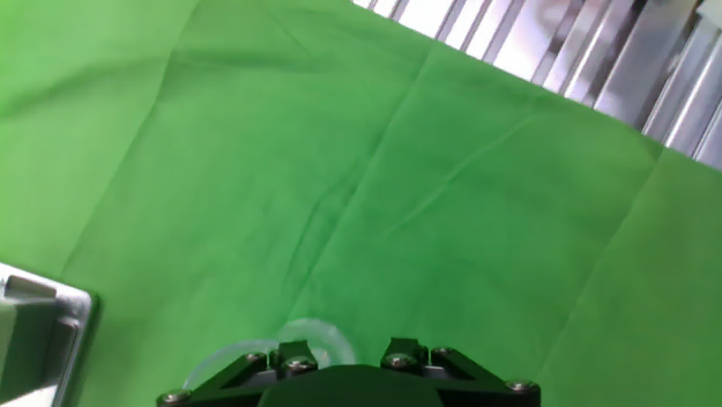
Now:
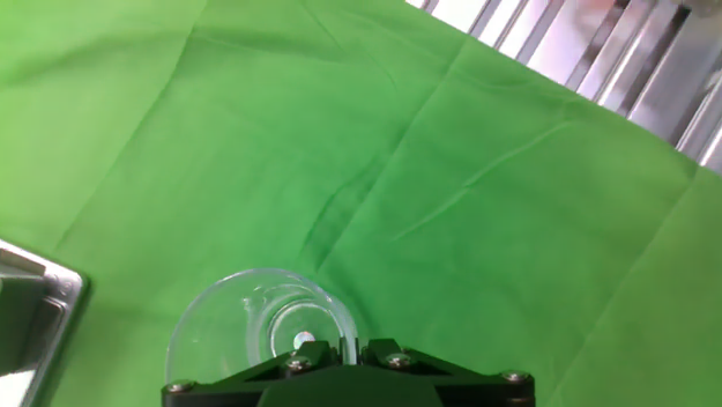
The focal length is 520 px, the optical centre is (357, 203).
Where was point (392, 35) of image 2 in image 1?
[363, 43]
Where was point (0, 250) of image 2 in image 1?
[11, 276]
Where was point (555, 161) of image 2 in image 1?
[526, 153]
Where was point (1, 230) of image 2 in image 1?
[9, 257]
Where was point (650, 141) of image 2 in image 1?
[617, 127]
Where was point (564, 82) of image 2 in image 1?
[530, 78]
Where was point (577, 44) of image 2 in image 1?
[541, 39]
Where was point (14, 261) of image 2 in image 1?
[25, 286]
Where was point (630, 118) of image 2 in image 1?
[595, 107]
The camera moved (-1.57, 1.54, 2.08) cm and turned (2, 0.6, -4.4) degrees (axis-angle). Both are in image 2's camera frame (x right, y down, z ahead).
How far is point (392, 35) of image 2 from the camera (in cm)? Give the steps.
Same point in image 1: (363, 43)
Lens distortion: small
Without the rotation = (363, 43) rotated by (-2, -0.6, 4.4) degrees = (369, 63)
Parallax in y = 63 - 35 = 28 px
Pixels from centre = 63 - 203 = -140 px
Depth = (focal length * move down - pixels from centre * move ahead) / parallax = (520 * 1.54 - (-140) * 2.08) / 28 = (800.8 - (-291.2)) / 28 = 1092 / 28 = 39.0 cm
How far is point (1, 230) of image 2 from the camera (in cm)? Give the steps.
Same point in image 1: (9, 257)
Lens distortion: small
Without the rotation = (9, 257) rotated by (-2, -0.6, 4.4) degrees = (-4, 248)
Parallax in y = 248 - 230 = 18 px
Pixels from centre = 248 - 203 = 45 px
Depth = (focal length * move down - pixels from centre * move ahead) / parallax = (520 * 1.54 - 45 * 2.08) / 18 = (800.8 - 93.6) / 18 = 707.2 / 18 = 39.3 cm
